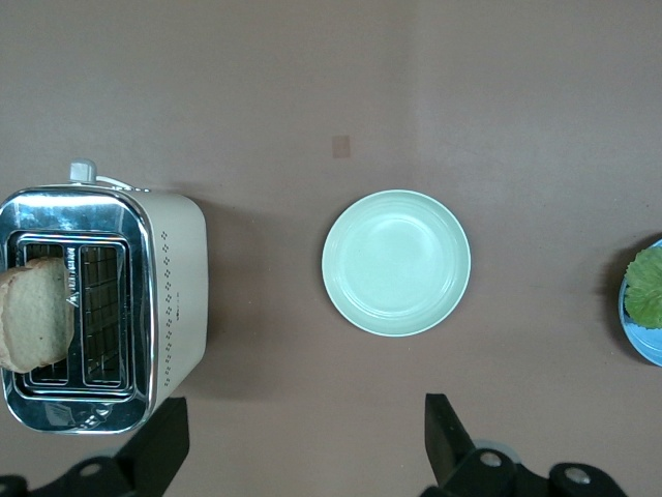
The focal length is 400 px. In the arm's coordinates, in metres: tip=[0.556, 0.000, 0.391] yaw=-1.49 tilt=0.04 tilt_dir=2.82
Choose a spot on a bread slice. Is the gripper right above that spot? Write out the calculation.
Bread slice: at (35, 323)
Where the gripper would land: (331, 263)
Gap right in the image: about -0.273 m
Gap up in the image: about -0.025 m
Image right, in the arm's axes = (cos(yaw), sin(yaw)) = (cos(-1.49), sin(-1.49)) = (0.081, -0.997)
Image up, in the arm's axes = (-sin(yaw), cos(yaw)) = (0.997, 0.081)
Move = gap right * image right + gap up * image up = -0.273 * (0.081, -0.997) + (-0.025) * (0.997, 0.081) = (-0.047, 0.270) m
Target = tip + move = (0.556, 0.000) + (-0.047, 0.270) = (0.509, 0.270) m
Distance to move = sqrt((-0.047)^2 + 0.270^2) = 0.274 m
Lined up (within 0.02 m)? 0.274 >= 0.02, so no
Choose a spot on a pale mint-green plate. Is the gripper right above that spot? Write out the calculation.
Pale mint-green plate: at (396, 256)
Where the gripper would land: (331, 263)
Gap right in the image: about 0.089 m
Gap up in the image: about 0.007 m
Image right, in the arm's axes = (cos(yaw), sin(yaw)) = (cos(-1.49), sin(-1.49)) = (0.081, -0.997)
Image up, in the arm's axes = (-sin(yaw), cos(yaw)) = (0.997, 0.081)
Move = gap right * image right + gap up * image up = 0.089 * (0.081, -0.997) + 0.007 * (0.997, 0.081) = (0.014, -0.088) m
Target = tip + move = (0.556, 0.000) + (0.014, -0.088) = (0.570, -0.088) m
Distance to move = sqrt(0.014^2 + (-0.088)^2) = 0.089 m
Lined up (within 0.02 m)? 0.089 >= 0.02, so no
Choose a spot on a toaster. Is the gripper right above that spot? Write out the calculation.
Toaster: at (129, 243)
Where the gripper would land: (331, 263)
Gap right in the image: about -0.186 m
Gap up in the image: about 0.047 m
Image right, in the arm's axes = (cos(yaw), sin(yaw)) = (cos(-1.49), sin(-1.49)) = (0.081, -0.997)
Image up, in the arm's axes = (-sin(yaw), cos(yaw)) = (0.997, 0.081)
Move = gap right * image right + gap up * image up = -0.186 * (0.081, -0.997) + 0.047 * (0.997, 0.081) = (0.032, 0.189) m
Target = tip + move = (0.556, 0.000) + (0.032, 0.189) = (0.588, 0.189) m
Distance to move = sqrt(0.032^2 + 0.189^2) = 0.192 m
Lined up (within 0.02 m)? 0.192 >= 0.02, so no
